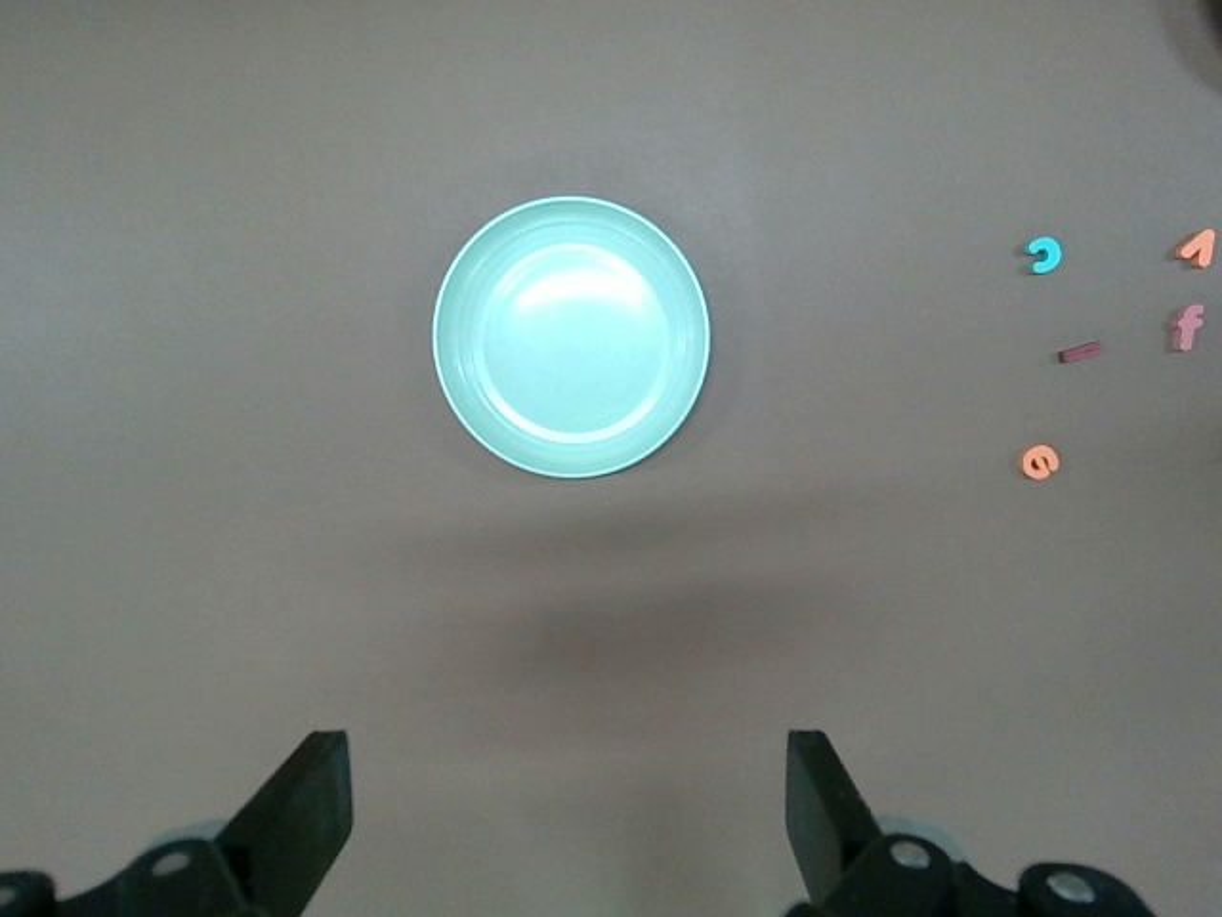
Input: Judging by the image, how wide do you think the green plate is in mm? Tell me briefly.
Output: 198 millimeters, roughly.
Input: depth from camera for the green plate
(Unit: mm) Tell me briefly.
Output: About 542 millimeters.
